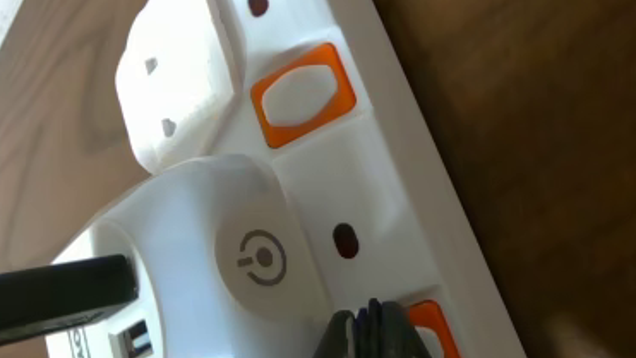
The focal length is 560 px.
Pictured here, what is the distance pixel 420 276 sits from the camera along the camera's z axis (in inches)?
4.00

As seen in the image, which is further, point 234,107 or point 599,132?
point 234,107

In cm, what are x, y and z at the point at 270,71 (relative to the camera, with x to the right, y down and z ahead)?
(-1.0, -2.3, 11.9)

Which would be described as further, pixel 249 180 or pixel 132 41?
pixel 132 41

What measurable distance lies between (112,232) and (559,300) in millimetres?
83

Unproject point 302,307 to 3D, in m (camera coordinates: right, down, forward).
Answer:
(-0.002, 0.022, 0.096)

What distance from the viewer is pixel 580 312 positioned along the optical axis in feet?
0.33

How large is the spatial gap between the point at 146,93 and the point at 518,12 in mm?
94

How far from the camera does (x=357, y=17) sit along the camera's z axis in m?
0.12

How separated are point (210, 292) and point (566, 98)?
0.07 m

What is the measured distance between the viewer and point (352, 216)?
0.11 m

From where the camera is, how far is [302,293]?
0.318 feet

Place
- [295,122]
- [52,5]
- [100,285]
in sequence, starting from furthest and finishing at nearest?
[52,5] > [295,122] > [100,285]

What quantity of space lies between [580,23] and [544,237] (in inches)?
1.58

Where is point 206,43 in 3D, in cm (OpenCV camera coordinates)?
(-2.5, -3.1, 12.6)

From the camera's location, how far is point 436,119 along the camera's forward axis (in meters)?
0.12

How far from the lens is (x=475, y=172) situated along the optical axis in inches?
4.45

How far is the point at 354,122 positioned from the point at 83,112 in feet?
0.56

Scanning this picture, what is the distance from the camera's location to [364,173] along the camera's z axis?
0.353ft

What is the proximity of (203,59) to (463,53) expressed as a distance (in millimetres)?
58

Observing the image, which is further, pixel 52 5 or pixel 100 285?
pixel 52 5

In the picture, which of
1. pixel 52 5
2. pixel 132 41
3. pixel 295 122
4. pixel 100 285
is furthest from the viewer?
pixel 52 5

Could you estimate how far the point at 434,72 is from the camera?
0.388 feet
